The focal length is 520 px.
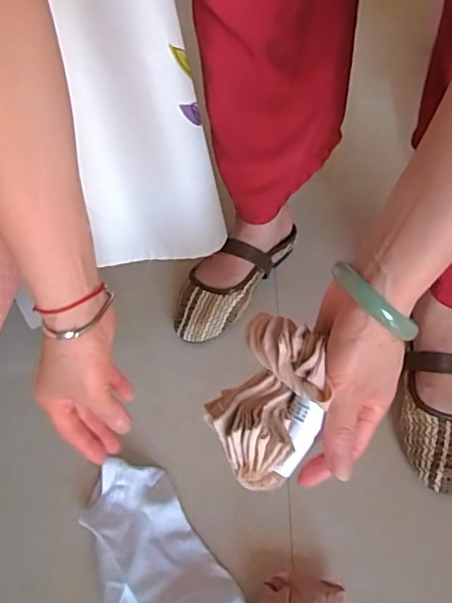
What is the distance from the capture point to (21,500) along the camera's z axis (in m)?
0.54

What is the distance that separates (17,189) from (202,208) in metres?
0.26

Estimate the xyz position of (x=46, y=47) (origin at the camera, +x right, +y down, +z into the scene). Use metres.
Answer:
(-0.097, -0.137, 0.281)

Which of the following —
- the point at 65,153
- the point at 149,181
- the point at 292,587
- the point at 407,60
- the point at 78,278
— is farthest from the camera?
the point at 407,60

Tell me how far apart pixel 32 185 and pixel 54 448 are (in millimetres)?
360

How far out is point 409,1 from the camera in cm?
133.7

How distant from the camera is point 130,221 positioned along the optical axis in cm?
53.1

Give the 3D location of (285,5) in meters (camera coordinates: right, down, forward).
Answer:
(0.053, -0.263, 0.465)

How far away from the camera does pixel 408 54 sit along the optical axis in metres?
1.36

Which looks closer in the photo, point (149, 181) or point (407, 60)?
point (149, 181)

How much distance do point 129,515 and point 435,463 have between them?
297mm

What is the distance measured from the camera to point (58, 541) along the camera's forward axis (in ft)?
1.67

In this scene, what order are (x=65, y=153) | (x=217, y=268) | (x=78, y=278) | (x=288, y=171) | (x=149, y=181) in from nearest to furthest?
(x=65, y=153) < (x=78, y=278) < (x=149, y=181) < (x=288, y=171) < (x=217, y=268)

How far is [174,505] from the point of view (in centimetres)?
50.2

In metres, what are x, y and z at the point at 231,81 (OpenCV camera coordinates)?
(0.006, -0.216, 0.513)

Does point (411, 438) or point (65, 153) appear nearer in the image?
point (65, 153)

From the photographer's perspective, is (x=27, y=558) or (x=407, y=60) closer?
(x=27, y=558)

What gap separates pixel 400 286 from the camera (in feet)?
1.00

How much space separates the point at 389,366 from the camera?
32.8 cm

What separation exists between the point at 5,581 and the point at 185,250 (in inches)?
14.52

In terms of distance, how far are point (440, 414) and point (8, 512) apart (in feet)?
1.47

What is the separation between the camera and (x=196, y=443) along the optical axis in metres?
0.57

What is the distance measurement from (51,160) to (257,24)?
0.853 feet
